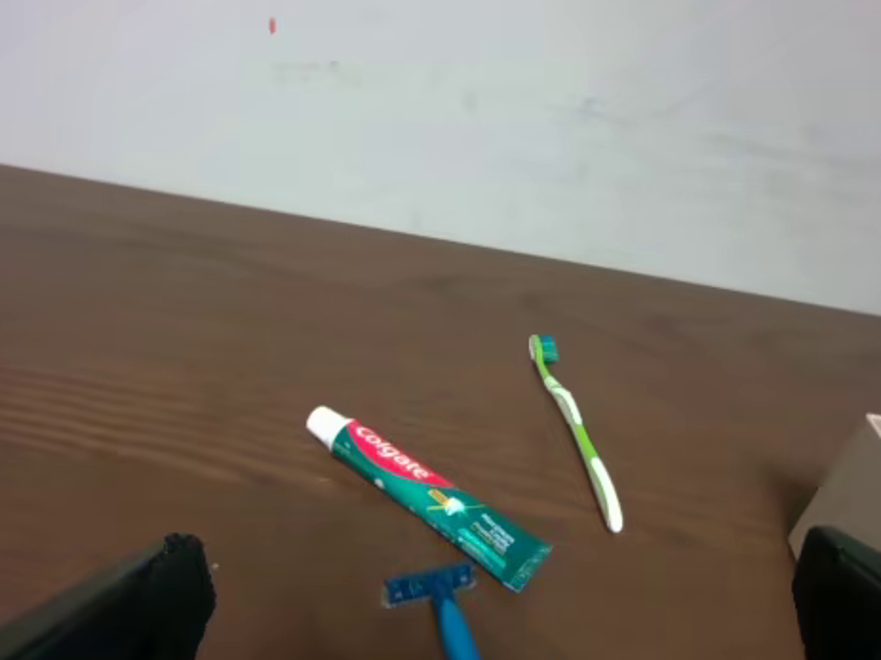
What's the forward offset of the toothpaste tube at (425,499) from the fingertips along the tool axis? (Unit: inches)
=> 6.7
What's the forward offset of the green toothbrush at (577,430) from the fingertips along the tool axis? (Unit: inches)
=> 9.7
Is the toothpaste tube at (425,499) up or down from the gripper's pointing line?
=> down
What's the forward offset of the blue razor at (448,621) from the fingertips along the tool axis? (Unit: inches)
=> 4.1
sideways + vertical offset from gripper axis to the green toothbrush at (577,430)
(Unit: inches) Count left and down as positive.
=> (-2.1, 5.6)
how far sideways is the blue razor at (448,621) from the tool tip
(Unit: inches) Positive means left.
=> 0.6
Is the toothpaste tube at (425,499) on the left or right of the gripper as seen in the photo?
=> left
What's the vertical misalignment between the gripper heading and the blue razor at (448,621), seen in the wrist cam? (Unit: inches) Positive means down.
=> 5.5
